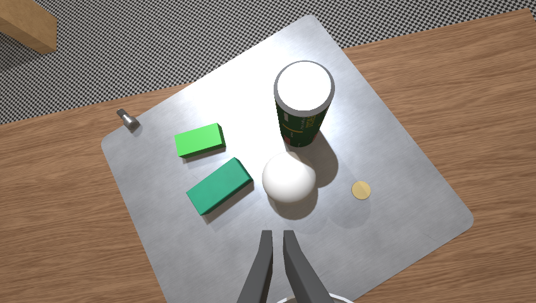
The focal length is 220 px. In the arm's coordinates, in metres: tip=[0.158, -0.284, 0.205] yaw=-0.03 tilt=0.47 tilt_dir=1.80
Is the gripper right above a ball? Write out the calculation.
Ball: at (289, 178)
Where the gripper would land: (284, 216)
Gap right in the image ≈ 0.008 m
Gap up in the image ≈ 0.045 m
Image right, in the arm's axes = (cos(yaw), sin(yaw)) = (cos(-0.03), sin(-0.03)) = (1.000, -0.030)
Image up, in the arm's axes = (-sin(yaw), cos(yaw)) = (0.030, 1.000)
Move = gap right · image right + gap up · image up = 0.008 · (1.000, -0.030) + 0.045 · (0.030, 1.000) = (0.009, 0.045) m
New position = tip + move = (0.158, -0.284) + (0.009, 0.045) = (0.167, -0.239) m
Length of the move = √(0.009² + 0.045²) = 0.046 m
Lined up (within 0.02 m)? 0.046 ≥ 0.02, so no
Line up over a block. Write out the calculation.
Block: at (219, 186)
Where the gripper would land: (284, 216)
Gap right in the image ≈ -0.082 m
Gap up in the image ≈ 0.039 m
Image right, in the arm's axes = (cos(yaw), sin(yaw)) = (cos(-0.03), sin(-0.03)) = (1.000, -0.030)
Image up, in the arm's axes = (-sin(yaw), cos(yaw)) = (0.030, 1.000)
Move = gap right · image right + gap up · image up = -0.082 · (1.000, -0.030) + 0.039 · (0.030, 1.000) = (-0.081, 0.041) m
New position = tip + move = (0.158, -0.284) + (-0.081, 0.041) = (0.077, -0.243) m
Length of the move = √((-0.081)² + 0.041²) = 0.091 m
Already lined up (within 0.02 m)? 0.091 ≥ 0.02, so no
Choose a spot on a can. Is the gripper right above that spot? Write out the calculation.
Can: at (302, 100)
Where the gripper would land: (284, 216)
Gap right in the image ≈ 0.020 m
Gap up in the image ≈ 0.107 m
Image right, in the arm's axes = (cos(yaw), sin(yaw)) = (cos(-0.03), sin(-0.03)) = (1.000, -0.030)
Image up, in the arm's axes = (-sin(yaw), cos(yaw)) = (0.030, 1.000)
Move = gap right · image right + gap up · image up = 0.020 · (1.000, -0.030) + 0.107 · (0.030, 1.000) = (0.023, 0.106) m
New position = tip + move = (0.158, -0.284) + (0.023, 0.106) = (0.181, -0.178) m
Length of the move = √(0.023² + 0.106²) = 0.108 m
Lined up (within 0.02 m)? 0.108 ≥ 0.02, so no
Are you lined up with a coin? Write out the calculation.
Coin: at (361, 190)
Where the gripper would land: (284, 216)
Gap right in the image ≈ 0.102 m
Gap up in the image ≈ 0.034 m
Image right, in the arm's axes = (cos(yaw), sin(yaw)) = (cos(-0.03), sin(-0.03)) = (1.000, -0.030)
Image up, in the arm's axes = (-sin(yaw), cos(yaw)) = (0.030, 1.000)
Move = gap right · image right + gap up · image up = 0.102 · (1.000, -0.030) + 0.034 · (0.030, 1.000) = (0.103, 0.031) m
New position = tip + move = (0.158, -0.284) + (0.103, 0.031) = (0.261, -0.253) m
Length of the move = √(0.103² + 0.031²) = 0.108 m
Lined up (within 0.02 m)? 0.108 ≥ 0.02, so no
